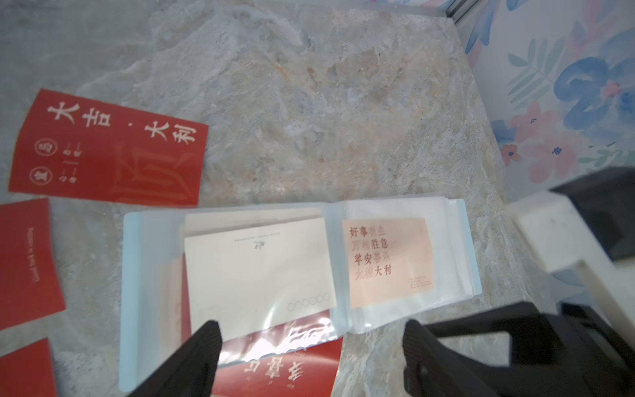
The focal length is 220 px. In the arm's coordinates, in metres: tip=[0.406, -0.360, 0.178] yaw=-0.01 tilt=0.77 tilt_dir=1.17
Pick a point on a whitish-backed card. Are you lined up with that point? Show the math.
Whitish-backed card: at (257, 274)
Going straight down, the gripper lands at: (264, 288)
Gap right in the image ≈ -0.007 m
Gap up in the image ≈ 0.013 m
Image right, in the arm's axes = (cos(yaw), sin(yaw)) = (cos(-0.01), sin(-0.01)) = (1.000, -0.010)
Image up, in the arm's axes = (-sin(yaw), cos(yaw)) = (0.010, 1.000)
Move = gap right × image right + gap up × image up = -0.007 × (1.000, -0.010) + 0.013 × (0.010, 1.000) = (-0.007, 0.013) m
Target = tip + move = (0.406, -0.360) + (-0.007, 0.013) = (0.399, -0.347) m
Distance to move = √((-0.007)² + 0.013²) = 0.015 m
Lined up (within 0.02 m)? 0.015 < 0.02, so yes
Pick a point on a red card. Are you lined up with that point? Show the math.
Red card: at (284, 371)
Going straight down, the gripper lands at: (264, 288)
Gap right in the image ≈ 0.028 m
Gap up in the image ≈ -0.082 m
Image right, in the arm's axes = (cos(yaw), sin(yaw)) = (cos(-0.01), sin(-0.01)) = (1.000, -0.010)
Image up, in the arm's axes = (-sin(yaw), cos(yaw)) = (0.010, 1.000)
Move = gap right × image right + gap up × image up = 0.028 × (1.000, -0.010) + (-0.082) × (0.010, 1.000) = (0.027, -0.082) m
Target = tip + move = (0.406, -0.360) + (0.027, -0.082) = (0.433, -0.442) m
Distance to move = √(0.027² + (-0.082)²) = 0.086 m
Lined up (within 0.02 m)? 0.086 ≥ 0.02, so no
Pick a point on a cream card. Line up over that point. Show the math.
Cream card: at (388, 261)
Going straight down, the gripper lands at: (264, 288)
Gap right in the image ≈ 0.155 m
Gap up in the image ≈ 0.023 m
Image right, in the arm's axes = (cos(yaw), sin(yaw)) = (cos(-0.01), sin(-0.01)) = (1.000, -0.010)
Image up, in the arm's axes = (-sin(yaw), cos(yaw)) = (0.010, 1.000)
Move = gap right × image right + gap up × image up = 0.155 × (1.000, -0.010) + 0.023 × (0.010, 1.000) = (0.155, 0.021) m
Target = tip + move = (0.406, -0.360) + (0.155, 0.021) = (0.561, -0.339) m
Distance to move = √(0.155² + 0.021²) = 0.156 m
Lined up already (within 0.02 m)? 0.156 ≥ 0.02, so no
